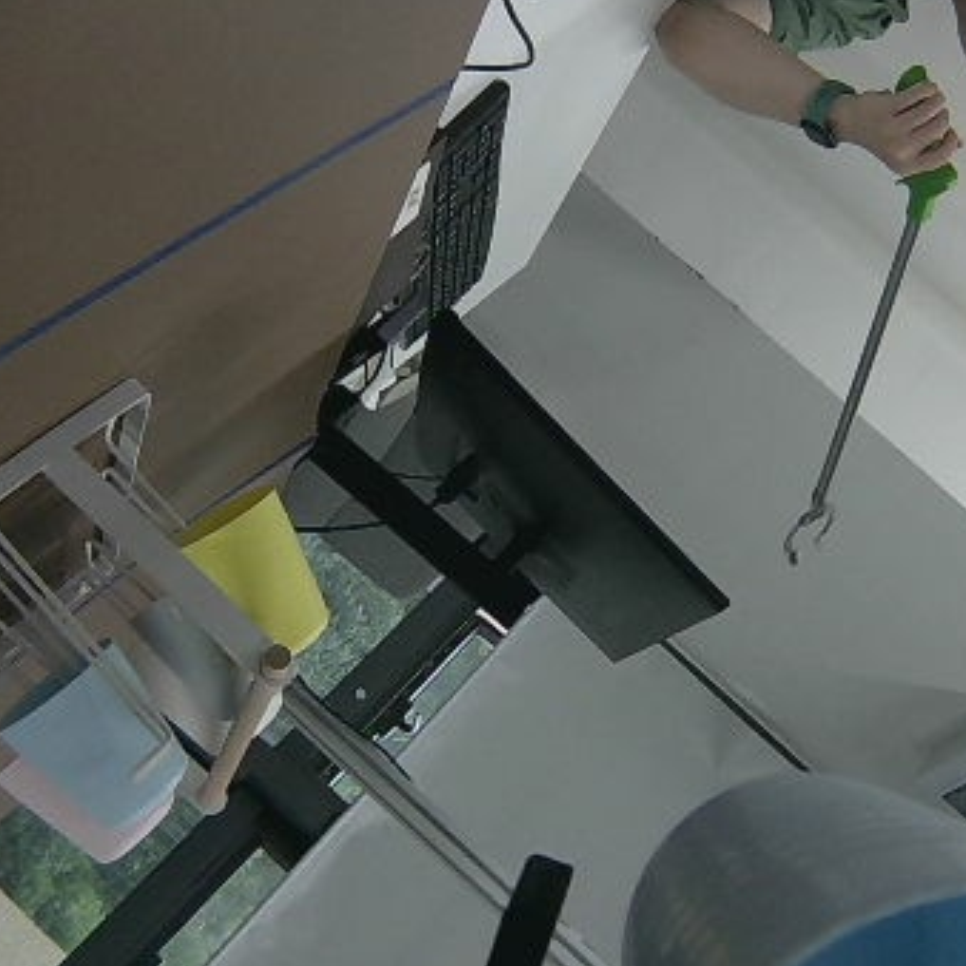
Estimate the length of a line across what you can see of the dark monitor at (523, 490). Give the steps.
True span ≈ 30.7 cm
Endpoints: (423, 386), (664, 636)
Apparent span = √((664 − 423)² + (636 − 386)²) = 347 px
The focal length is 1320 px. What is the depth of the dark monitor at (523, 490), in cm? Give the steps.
Depth = focal length × true span ÷ apparent span = 1320 × 30.7 ÷ 347 = 116.8 cm
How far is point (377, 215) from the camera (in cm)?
84.5
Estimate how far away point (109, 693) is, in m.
0.702
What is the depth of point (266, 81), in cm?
59.3
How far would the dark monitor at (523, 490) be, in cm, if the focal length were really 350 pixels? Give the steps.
Depth = focal length × true span ÷ apparent span = 350 × 30.7 ÷ 347 = 31.0 cm
